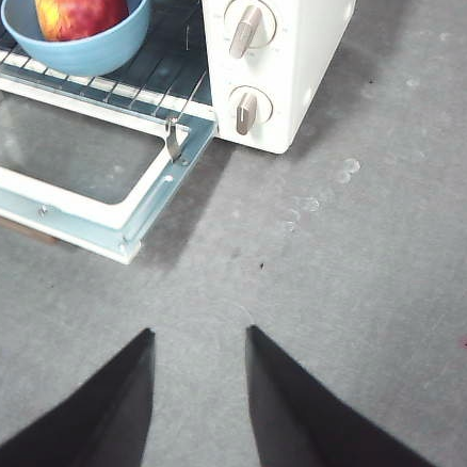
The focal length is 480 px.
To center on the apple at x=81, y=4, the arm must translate left.
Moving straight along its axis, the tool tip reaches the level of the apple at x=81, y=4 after 29.7 centimetres.
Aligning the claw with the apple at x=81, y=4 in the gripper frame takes 8.8 centimetres to the left and 9.7 centimetres up.
